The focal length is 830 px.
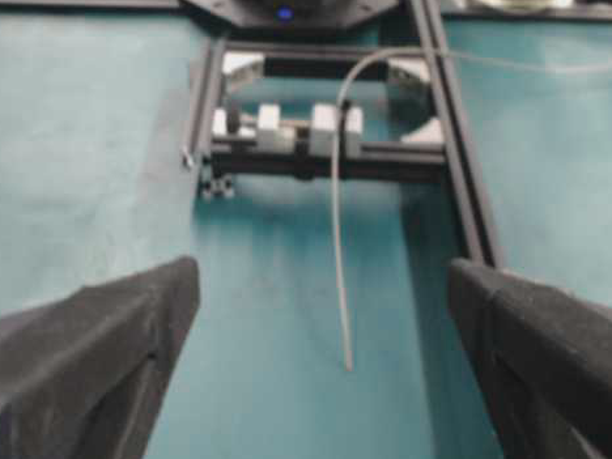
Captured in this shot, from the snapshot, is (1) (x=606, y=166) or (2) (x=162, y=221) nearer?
(2) (x=162, y=221)

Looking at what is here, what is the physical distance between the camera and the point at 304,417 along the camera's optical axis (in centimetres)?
41.5

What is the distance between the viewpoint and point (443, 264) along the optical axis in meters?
0.505

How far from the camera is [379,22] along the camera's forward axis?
0.733 m

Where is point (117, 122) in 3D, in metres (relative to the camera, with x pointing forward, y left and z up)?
(0.607, 0.138, 0.078)

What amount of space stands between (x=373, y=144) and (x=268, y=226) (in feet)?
0.283

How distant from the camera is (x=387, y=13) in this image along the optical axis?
2.384 feet

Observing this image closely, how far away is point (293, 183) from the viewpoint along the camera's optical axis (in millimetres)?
560

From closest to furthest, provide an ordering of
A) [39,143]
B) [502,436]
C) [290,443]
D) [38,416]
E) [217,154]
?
[38,416], [502,436], [290,443], [217,154], [39,143]

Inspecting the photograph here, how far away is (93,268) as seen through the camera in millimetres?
490

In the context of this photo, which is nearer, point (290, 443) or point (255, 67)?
point (290, 443)

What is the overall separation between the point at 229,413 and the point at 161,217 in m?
0.160

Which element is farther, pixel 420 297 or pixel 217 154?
pixel 217 154

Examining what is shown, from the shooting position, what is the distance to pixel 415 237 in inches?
20.57

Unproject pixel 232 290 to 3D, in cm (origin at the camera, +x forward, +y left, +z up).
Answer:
(48.1, 4.3, -3.6)

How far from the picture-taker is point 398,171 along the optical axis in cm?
53.6

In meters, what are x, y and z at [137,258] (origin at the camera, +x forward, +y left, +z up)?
(0.498, 0.101, -0.017)

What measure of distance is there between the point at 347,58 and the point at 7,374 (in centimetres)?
56.0

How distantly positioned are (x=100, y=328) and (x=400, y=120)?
52.1cm

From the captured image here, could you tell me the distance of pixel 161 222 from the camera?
1.716 feet

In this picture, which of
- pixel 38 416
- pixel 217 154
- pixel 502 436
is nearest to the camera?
pixel 38 416

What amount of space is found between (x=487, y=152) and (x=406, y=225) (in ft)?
0.350

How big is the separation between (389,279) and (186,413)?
5.86 inches
